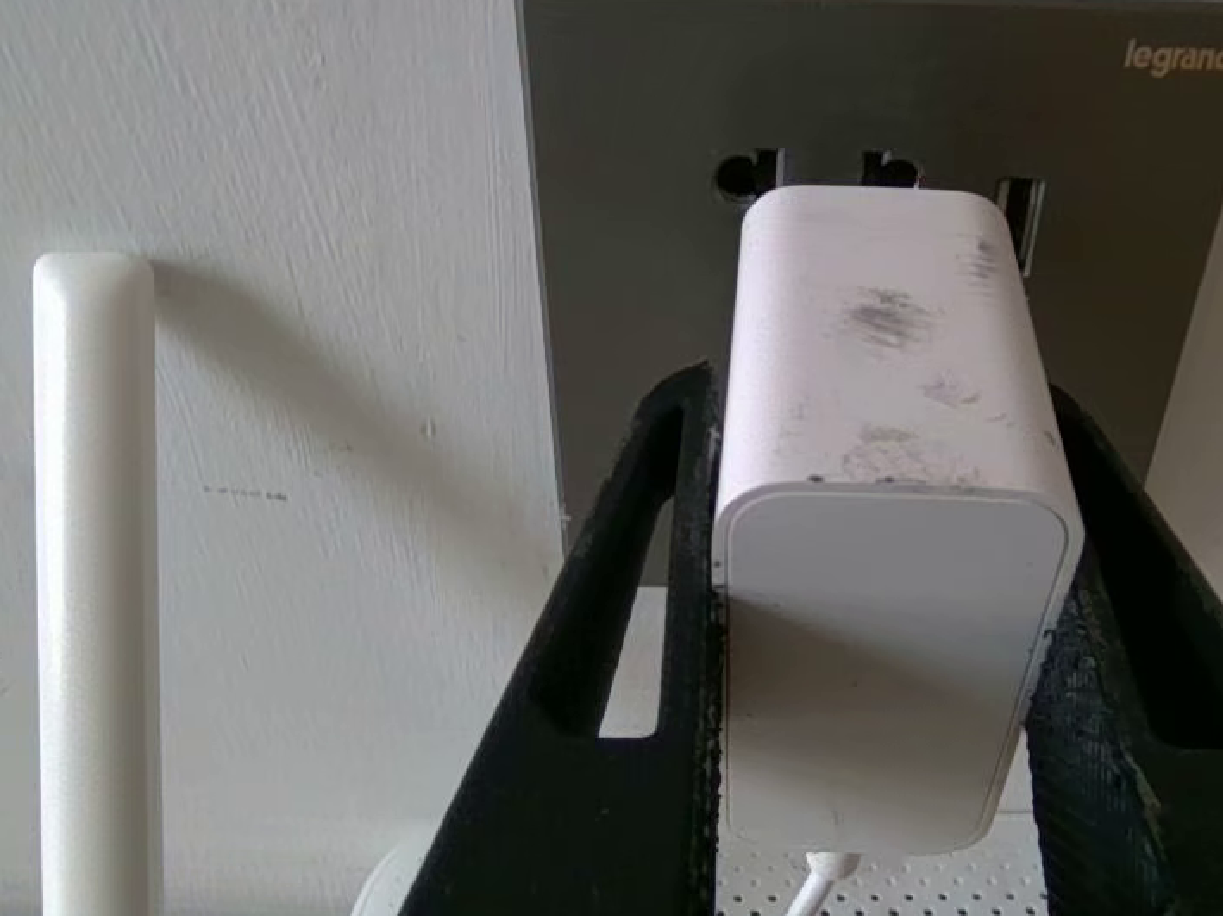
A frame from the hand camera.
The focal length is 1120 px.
Question: Does the width of the small white cube-shaped adapter fall short of 6 cm? (Y/N)
Answer: Y

Question: In image coordinates, must the small white cube-shaped adapter move up or down to reach the dark grey wall socket?
Answer: up

